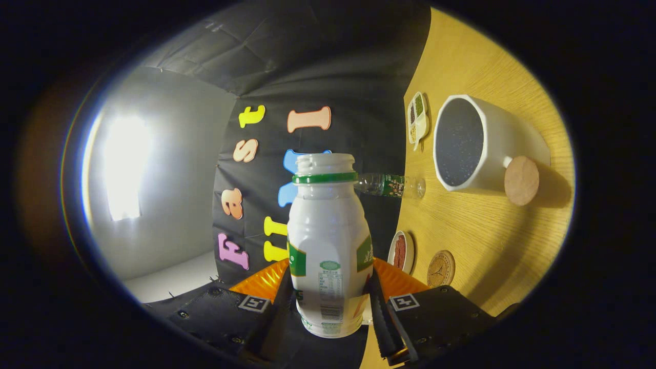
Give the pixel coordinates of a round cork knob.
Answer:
[521, 180]

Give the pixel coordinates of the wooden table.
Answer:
(486, 241)

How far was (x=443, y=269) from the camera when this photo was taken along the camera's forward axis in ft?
0.71

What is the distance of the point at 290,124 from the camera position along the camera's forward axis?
857mm

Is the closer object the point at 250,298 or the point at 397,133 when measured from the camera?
the point at 250,298

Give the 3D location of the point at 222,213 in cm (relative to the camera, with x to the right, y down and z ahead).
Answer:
(-78.1, 18.2, 99.0)

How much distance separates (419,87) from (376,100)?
1.191 ft

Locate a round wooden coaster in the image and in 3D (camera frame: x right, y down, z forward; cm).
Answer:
(441, 268), at (19.2, 15.9, 22.4)

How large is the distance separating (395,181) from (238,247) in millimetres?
1063

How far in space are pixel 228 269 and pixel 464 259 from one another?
135.5cm

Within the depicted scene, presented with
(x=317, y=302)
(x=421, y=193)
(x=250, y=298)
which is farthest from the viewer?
(x=421, y=193)

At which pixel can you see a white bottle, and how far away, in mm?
(328,241), 83 mm

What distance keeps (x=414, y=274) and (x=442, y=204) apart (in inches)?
8.15

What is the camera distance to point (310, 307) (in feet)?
0.29

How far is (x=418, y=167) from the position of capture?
0.43m

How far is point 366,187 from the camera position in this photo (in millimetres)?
408

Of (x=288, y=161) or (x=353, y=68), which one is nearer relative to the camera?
(x=353, y=68)

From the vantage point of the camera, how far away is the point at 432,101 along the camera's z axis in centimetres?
32.1

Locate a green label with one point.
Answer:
(392, 186)

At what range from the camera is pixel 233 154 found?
0.97m

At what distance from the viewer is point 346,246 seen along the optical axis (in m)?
0.08

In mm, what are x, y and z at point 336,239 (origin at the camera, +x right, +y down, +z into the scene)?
(2, 28, 84)

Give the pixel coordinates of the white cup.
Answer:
(482, 143)
